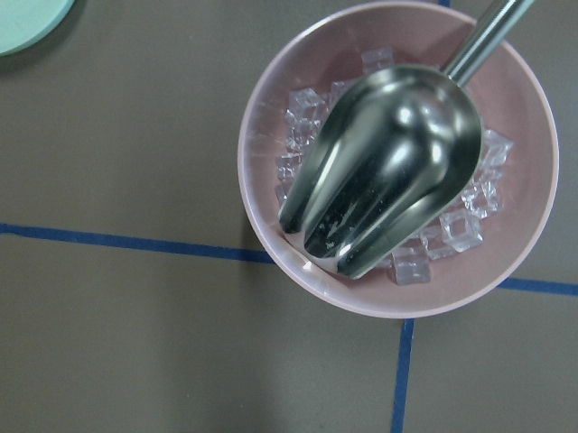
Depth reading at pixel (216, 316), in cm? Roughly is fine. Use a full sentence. Pixel (216, 316) lies at roughly 35 centimetres from the camera.
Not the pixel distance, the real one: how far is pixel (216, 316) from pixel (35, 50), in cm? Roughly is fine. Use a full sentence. The straight-line distance between pixel (216, 316) and pixel (35, 50) is 28 centimetres.
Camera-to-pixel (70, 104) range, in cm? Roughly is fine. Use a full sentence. The picture puts pixel (70, 104) at a depth of 36 centimetres.
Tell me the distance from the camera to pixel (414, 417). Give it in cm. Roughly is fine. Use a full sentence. In camera coordinates, pixel (414, 417) has a depth of 35 centimetres.
